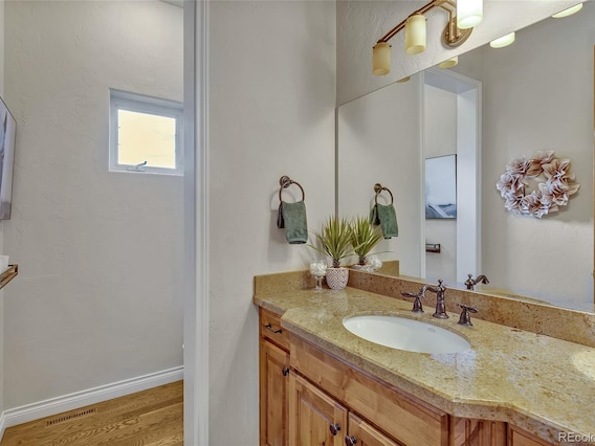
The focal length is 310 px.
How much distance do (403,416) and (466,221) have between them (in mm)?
826

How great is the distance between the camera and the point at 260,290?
155 centimetres

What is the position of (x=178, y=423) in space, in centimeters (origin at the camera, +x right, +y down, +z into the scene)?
(-73, 122, 190)

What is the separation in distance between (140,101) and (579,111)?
2.47m

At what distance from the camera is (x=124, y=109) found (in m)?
2.25

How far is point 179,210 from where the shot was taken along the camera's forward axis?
2.39 meters

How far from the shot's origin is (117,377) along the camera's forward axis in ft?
7.10

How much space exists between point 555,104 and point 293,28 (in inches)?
49.1

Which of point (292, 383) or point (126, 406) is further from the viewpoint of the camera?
point (126, 406)

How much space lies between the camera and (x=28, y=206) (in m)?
1.83

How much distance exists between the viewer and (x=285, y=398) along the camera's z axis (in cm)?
136

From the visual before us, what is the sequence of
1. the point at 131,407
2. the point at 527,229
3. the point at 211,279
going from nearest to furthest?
the point at 527,229, the point at 211,279, the point at 131,407

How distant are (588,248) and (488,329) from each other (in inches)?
15.0

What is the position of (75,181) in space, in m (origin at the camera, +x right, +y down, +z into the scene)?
(-1.42, -0.27, 1.99)

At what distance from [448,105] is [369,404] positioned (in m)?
1.18

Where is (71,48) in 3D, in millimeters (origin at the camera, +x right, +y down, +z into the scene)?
(-1432, -1105, 1964)

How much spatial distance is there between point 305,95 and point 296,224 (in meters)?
0.72

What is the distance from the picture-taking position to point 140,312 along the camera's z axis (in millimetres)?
2248

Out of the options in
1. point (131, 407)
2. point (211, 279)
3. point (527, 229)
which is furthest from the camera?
point (131, 407)

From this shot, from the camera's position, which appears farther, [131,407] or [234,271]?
[131,407]

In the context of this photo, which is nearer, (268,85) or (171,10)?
(268,85)

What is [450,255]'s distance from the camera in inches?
53.0

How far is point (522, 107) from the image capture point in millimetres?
1102
